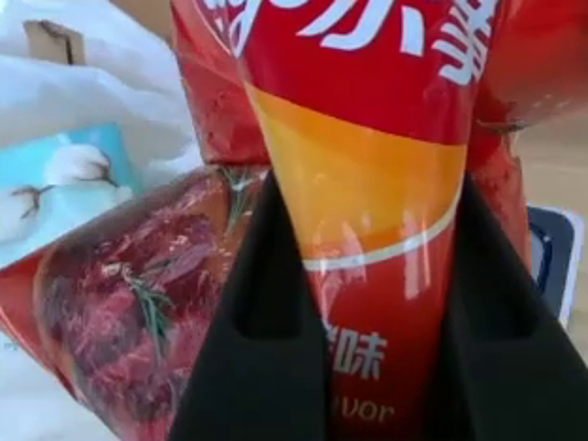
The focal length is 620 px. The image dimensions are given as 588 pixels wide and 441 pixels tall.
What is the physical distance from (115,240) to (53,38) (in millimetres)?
339

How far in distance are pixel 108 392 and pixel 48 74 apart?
0.338 m

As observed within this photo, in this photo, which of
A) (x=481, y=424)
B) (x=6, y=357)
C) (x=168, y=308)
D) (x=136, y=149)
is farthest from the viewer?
(x=136, y=149)

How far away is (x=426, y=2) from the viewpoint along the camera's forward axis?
0.228ft

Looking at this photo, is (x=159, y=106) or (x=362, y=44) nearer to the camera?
(x=362, y=44)

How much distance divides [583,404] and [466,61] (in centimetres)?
4.2

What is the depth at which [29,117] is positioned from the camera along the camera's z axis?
16.11 inches

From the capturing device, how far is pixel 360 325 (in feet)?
0.256

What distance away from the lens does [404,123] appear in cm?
7.2

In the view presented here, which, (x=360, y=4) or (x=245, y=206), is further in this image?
(x=245, y=206)

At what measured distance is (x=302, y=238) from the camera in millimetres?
80

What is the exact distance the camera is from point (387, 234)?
7.5cm

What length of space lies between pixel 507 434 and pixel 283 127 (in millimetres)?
43

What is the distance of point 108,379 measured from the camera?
0.119m

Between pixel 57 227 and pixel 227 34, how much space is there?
262 millimetres

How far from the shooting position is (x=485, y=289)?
87 millimetres

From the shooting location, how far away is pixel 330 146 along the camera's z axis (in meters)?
0.074

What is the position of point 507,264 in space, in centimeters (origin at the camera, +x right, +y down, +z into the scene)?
(3.0, 0.6, 8.6)

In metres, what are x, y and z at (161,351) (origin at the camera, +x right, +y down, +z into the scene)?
(-0.023, 0.023, 0.111)

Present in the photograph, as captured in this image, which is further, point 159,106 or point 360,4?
point 159,106

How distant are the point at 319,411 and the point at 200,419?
13 millimetres

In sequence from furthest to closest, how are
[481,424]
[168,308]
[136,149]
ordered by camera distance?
[136,149] → [168,308] → [481,424]

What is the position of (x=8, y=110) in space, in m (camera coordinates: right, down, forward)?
(-0.185, -0.072, 0.404)
